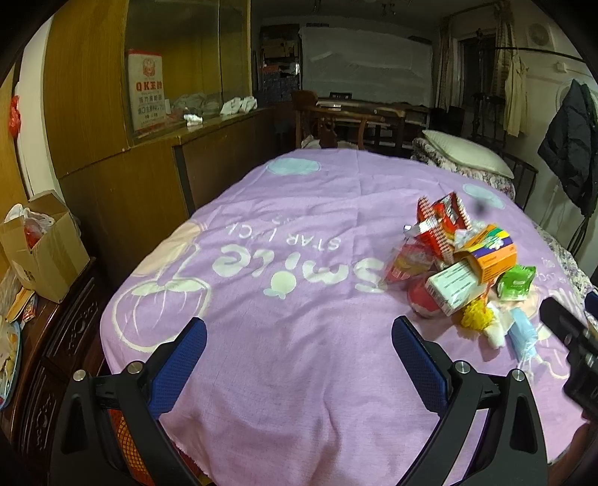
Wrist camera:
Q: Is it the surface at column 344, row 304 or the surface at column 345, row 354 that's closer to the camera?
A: surface at column 345, row 354
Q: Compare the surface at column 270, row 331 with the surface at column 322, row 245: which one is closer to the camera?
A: surface at column 270, row 331
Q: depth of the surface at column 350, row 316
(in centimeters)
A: 24.3
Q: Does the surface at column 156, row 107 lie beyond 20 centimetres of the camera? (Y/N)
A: Y
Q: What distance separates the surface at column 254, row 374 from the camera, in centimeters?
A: 19.4
